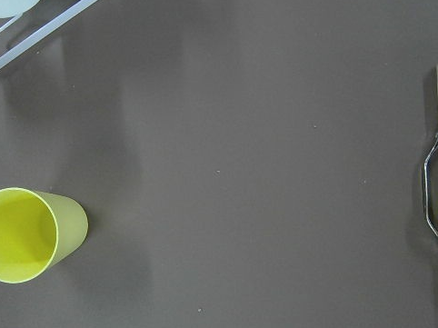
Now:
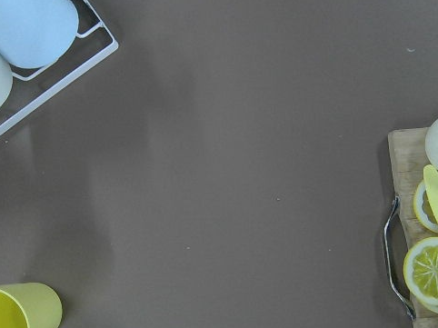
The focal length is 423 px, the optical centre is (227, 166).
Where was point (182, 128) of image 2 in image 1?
[218, 47]
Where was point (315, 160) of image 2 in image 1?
[357, 88]
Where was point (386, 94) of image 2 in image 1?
out of view
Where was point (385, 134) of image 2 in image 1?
[434, 62]
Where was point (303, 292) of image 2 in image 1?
[333, 222]
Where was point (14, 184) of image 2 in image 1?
[43, 97]
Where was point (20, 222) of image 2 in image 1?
[49, 135]
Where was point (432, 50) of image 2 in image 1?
out of view
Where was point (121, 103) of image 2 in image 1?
[156, 18]
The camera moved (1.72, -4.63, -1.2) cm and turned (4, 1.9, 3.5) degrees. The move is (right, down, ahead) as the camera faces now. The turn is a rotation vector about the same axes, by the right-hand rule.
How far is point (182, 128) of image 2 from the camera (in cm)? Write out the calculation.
Same point in image 1: (218, 47)
Lens distortion: small
With the camera's turn undone = (218, 47) rotated by (-4, -1.9, -3.5) degrees = (198, 79)
Parallax in y = 79 - 128 = -49 px
Pixels from centre = 79 - 166 = -87 px
Depth = (focal length · move down - pixels from centre · move ahead) / parallax = (423 · (-4.63) - (-87) · (-1.2)) / (-49) = (-1958.49 - 104.4) / (-49) = -2062.89 / (-49) = 42.1 cm
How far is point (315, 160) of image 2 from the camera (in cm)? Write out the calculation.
Same point in image 1: (357, 88)
Lens distortion: small
With the camera's turn undone = (357, 88) rotated by (-4, -1.9, -3.5) degrees = (336, 112)
Parallax in y = 112 - 160 = -48 px
Pixels from centre = 112 - 166 = -54 px
Depth = (focal length · move down - pixels from centre · move ahead) / parallax = (423 · (-4.63) - (-54) · (-1.2)) / (-48) = (-1958.49 - 64.8) / (-48) = -2023.29 / (-48) = 42.2 cm
